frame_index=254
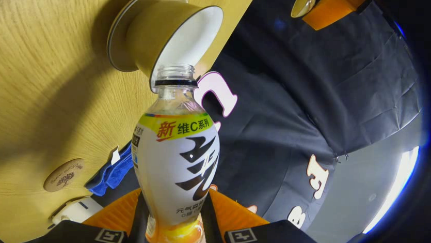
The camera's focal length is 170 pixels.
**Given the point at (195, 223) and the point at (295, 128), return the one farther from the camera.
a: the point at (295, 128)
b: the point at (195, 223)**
a: the point at (295, 128)

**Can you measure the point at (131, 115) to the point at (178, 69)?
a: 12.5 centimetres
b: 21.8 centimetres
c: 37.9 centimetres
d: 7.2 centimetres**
b: 21.8 centimetres

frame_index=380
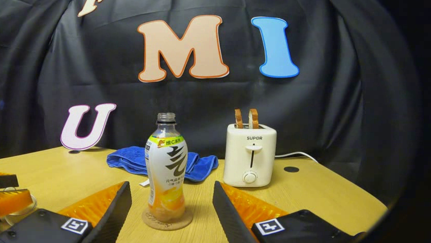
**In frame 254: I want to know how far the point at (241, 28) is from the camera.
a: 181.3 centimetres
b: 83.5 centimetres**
b: 83.5 centimetres

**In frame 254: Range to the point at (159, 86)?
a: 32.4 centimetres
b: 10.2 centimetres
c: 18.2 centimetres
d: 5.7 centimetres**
b: 10.2 centimetres

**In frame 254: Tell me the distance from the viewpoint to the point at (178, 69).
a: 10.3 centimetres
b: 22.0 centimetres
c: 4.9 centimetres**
a: 10.3 centimetres

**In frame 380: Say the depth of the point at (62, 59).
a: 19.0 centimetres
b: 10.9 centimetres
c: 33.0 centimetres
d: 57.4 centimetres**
d: 57.4 centimetres

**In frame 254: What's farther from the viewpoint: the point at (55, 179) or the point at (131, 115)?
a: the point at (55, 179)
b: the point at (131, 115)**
b: the point at (131, 115)

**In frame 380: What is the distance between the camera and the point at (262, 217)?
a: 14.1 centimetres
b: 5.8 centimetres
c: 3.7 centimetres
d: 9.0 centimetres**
d: 9.0 centimetres

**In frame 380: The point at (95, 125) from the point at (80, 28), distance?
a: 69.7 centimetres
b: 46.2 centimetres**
a: 69.7 centimetres

